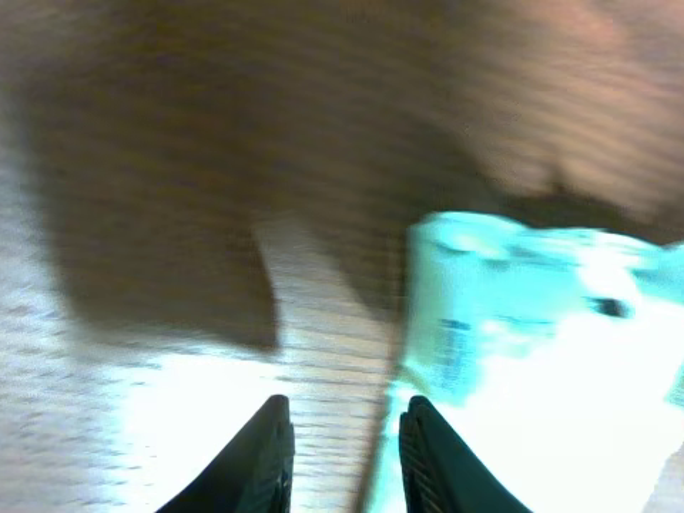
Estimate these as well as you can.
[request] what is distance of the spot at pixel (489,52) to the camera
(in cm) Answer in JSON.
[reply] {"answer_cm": 9.9}
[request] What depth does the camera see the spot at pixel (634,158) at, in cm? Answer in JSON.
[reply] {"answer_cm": 12.1}
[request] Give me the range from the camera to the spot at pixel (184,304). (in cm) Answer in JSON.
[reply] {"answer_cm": 9.8}
